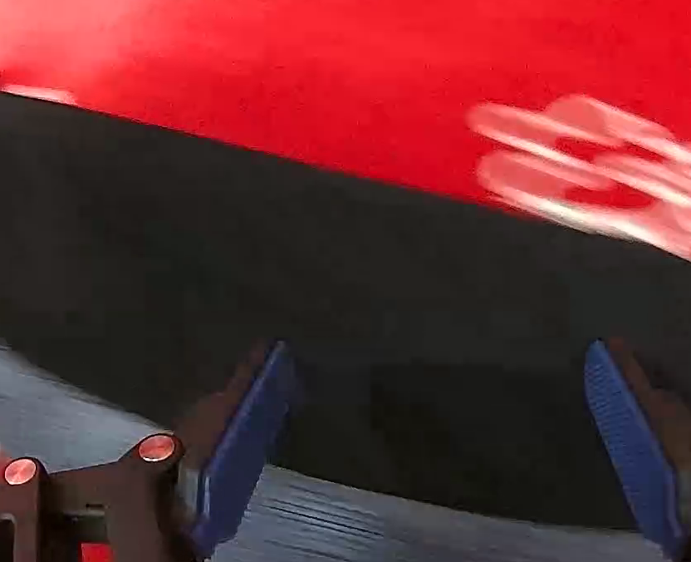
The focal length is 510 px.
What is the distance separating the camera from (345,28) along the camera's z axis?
0.21 m

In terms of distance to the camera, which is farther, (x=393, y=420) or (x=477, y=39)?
(x=477, y=39)

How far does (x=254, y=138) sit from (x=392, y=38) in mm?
74

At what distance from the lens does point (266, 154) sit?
0.19m

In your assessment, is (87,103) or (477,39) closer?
(477,39)

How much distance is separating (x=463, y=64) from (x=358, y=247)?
91 mm

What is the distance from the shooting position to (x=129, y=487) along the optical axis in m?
0.07

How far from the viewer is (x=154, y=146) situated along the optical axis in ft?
0.68

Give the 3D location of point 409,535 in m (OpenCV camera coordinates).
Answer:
(0.016, 0.079, 0.142)

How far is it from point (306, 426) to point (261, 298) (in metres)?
0.05

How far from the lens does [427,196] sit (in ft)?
0.55

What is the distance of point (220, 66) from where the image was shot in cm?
22.8

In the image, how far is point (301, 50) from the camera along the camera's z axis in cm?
21.6

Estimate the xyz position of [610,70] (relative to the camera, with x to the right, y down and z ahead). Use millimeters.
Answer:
(106, -85, 174)

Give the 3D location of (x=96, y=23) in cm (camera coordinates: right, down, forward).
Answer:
(-18.0, -16.4, 28.8)

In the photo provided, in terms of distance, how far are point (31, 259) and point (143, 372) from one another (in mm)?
91

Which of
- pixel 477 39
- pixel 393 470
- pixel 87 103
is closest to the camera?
pixel 393 470

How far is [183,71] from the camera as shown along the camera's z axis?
0.23 metres

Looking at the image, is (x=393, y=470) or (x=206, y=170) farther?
(x=206, y=170)

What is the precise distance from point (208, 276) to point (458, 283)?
0.09 m

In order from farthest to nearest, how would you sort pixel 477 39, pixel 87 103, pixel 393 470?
pixel 87 103, pixel 477 39, pixel 393 470

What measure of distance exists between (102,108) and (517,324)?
233 mm

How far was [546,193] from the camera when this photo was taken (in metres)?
0.17
